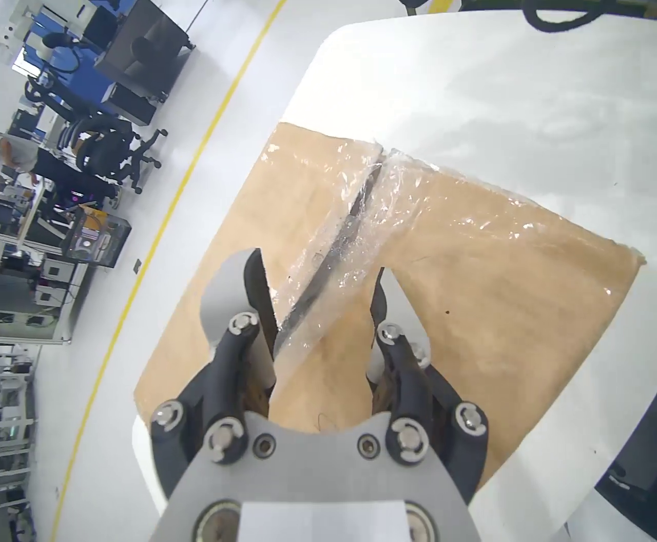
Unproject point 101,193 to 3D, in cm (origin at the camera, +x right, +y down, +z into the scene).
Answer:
(-248.8, -91.7, 264.6)

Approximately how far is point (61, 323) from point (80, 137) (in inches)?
78.48

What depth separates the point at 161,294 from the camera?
5.762ft

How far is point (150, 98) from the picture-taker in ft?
8.993

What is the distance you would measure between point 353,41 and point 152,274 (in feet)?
6.801

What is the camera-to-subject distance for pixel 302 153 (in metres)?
0.192

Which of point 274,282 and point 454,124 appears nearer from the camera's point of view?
point 274,282

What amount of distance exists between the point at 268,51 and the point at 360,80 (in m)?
1.953

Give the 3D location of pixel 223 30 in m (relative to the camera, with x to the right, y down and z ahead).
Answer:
(-0.978, -2.438, 2.280)

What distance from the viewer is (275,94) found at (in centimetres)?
156.7

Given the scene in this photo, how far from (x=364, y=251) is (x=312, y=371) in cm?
8.2

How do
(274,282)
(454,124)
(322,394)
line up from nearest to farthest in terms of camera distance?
(322,394), (274,282), (454,124)

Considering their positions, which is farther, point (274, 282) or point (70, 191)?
point (70, 191)

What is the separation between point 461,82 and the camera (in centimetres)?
30.2

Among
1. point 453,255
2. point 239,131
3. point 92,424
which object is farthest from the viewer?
point 92,424

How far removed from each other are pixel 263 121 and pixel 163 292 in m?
1.383

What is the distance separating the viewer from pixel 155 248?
1959 millimetres

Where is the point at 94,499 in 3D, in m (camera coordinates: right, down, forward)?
(-1.856, 1.849, 1.748)

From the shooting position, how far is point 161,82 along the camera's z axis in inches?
100.77

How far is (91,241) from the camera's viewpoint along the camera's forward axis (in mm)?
2177

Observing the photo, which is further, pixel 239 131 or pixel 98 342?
pixel 98 342

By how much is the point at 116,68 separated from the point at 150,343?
108.44 inches

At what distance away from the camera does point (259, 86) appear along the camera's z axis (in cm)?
168.5
